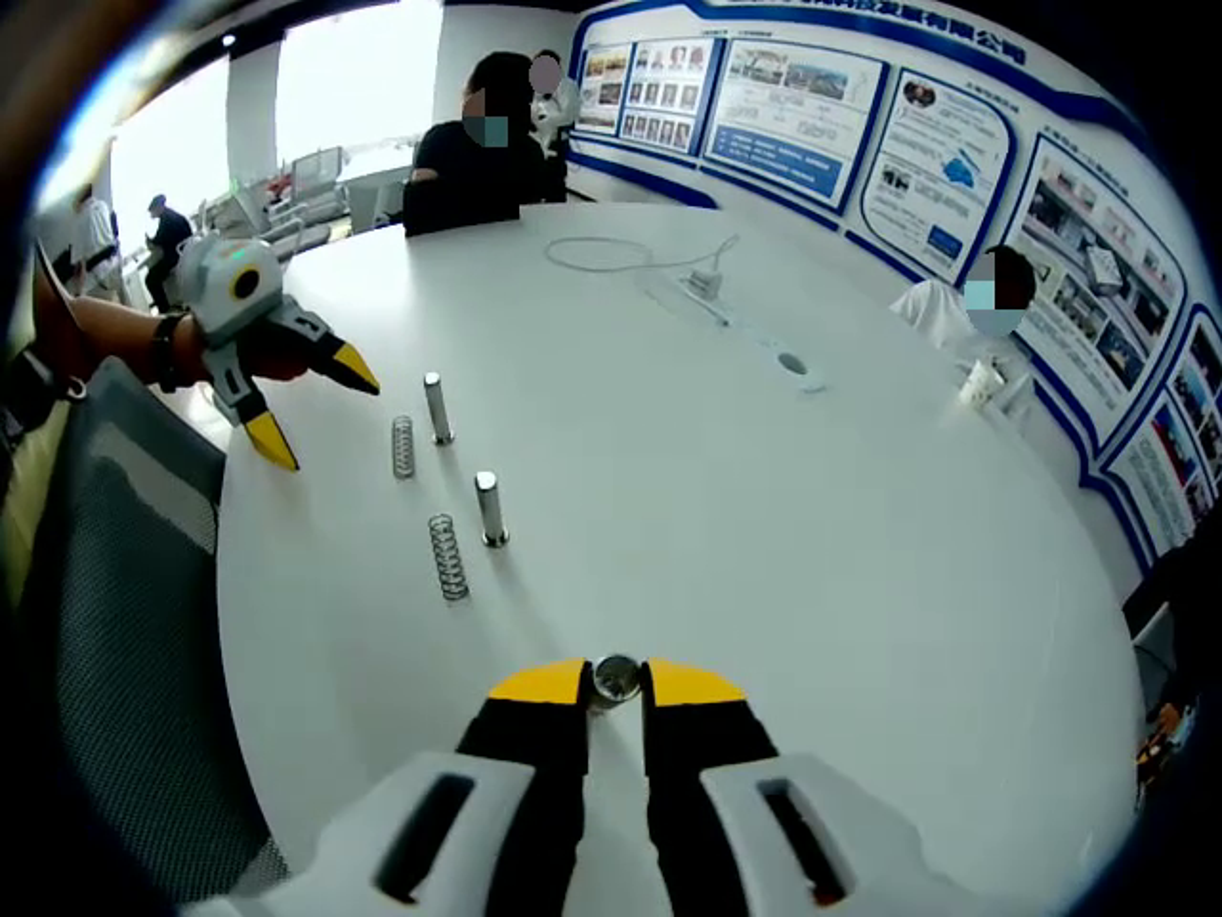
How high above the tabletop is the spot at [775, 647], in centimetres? 0.0 centimetres
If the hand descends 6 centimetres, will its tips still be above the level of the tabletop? yep
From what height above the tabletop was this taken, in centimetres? 21.9 centimetres
